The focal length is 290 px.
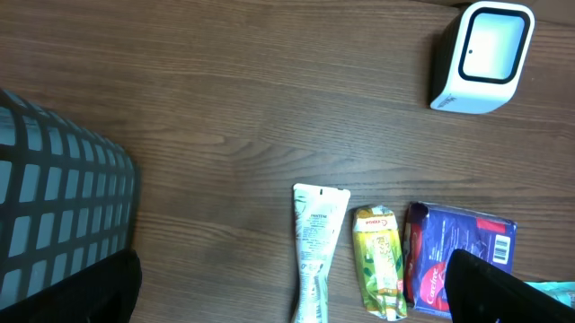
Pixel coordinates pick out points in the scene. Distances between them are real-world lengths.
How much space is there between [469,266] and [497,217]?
36.6cm

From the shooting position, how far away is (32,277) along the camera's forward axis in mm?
216

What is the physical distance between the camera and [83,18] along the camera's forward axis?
0.438 meters

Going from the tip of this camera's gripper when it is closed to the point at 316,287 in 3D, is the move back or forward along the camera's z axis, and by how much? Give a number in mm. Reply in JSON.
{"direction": "forward", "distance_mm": 261}

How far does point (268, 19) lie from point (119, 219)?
0.343 meters

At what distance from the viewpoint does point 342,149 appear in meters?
0.419

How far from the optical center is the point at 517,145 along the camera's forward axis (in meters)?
0.420

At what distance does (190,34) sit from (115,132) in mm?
182

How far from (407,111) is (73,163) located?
40.6 cm

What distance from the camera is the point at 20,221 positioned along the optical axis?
0.202 meters

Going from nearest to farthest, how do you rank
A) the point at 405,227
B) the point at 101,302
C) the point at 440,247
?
the point at 101,302
the point at 440,247
the point at 405,227

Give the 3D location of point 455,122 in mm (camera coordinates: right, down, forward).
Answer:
(243, -60, 423)

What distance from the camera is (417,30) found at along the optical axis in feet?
1.429

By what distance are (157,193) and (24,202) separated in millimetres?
209

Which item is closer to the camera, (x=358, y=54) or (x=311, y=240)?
(x=311, y=240)

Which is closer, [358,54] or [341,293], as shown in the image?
[341,293]

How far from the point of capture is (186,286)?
0.401 meters

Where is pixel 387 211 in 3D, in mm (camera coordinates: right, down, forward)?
(127, 62, 377)

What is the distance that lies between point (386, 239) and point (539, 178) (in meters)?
0.254

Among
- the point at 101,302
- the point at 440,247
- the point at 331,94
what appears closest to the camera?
the point at 101,302

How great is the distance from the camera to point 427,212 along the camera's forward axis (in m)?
0.356

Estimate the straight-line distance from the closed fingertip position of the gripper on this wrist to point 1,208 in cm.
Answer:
20.8

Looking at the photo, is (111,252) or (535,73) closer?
(111,252)

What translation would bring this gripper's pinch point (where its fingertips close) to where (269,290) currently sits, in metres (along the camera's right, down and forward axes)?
(-0.027, 0.142, 0.306)

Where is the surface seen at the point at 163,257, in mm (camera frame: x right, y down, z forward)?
(-176, 132, 405)

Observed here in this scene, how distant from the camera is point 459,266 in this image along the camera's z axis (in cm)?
8.2

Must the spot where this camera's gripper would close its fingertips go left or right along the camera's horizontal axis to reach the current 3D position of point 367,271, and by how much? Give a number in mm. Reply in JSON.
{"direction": "right", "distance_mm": 99}
